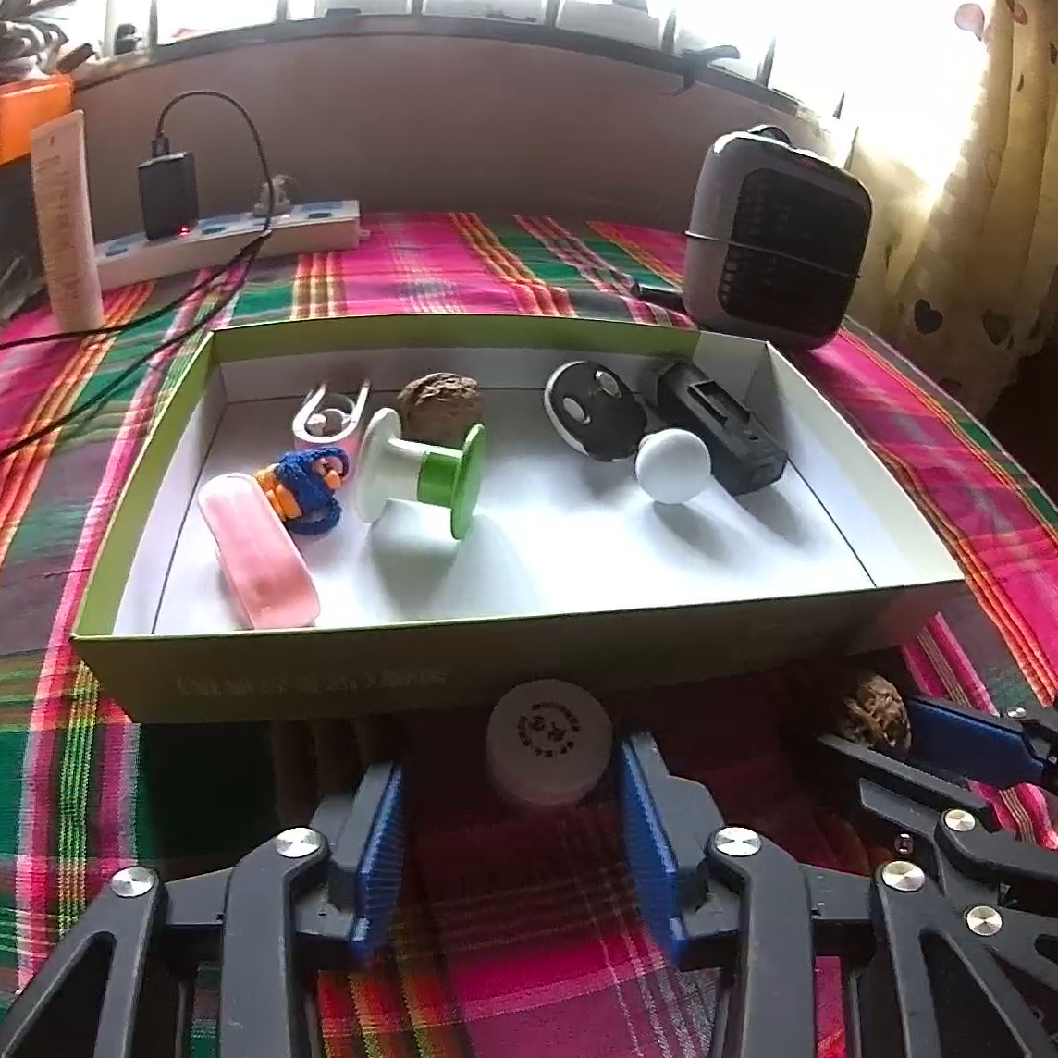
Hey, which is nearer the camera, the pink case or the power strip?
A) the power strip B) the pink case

B

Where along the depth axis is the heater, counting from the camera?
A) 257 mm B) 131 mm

A

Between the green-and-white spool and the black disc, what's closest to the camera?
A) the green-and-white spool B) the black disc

A

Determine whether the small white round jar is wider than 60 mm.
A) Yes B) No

B

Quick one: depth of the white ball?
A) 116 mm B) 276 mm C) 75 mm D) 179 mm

D

